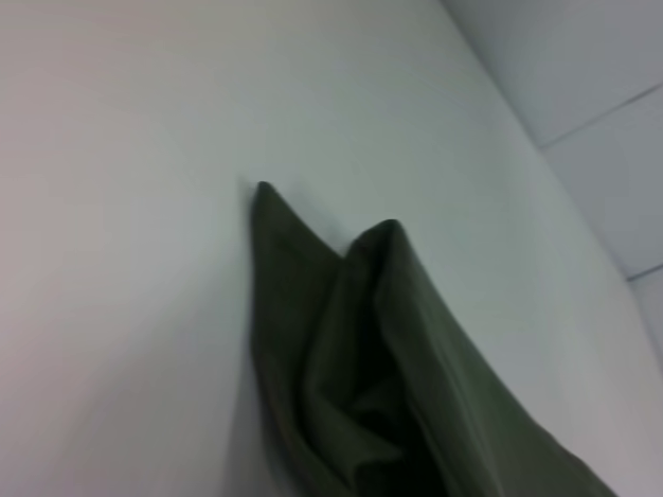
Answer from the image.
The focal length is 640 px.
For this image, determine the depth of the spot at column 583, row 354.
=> about 71.4 centimeters
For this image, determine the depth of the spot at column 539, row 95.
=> about 105.2 centimeters
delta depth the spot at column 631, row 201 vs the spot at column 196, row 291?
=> about 95.0 centimeters
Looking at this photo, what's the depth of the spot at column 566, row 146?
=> about 111.2 centimeters
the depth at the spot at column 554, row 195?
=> about 104.1 centimeters
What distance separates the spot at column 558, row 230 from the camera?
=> about 93.1 centimeters
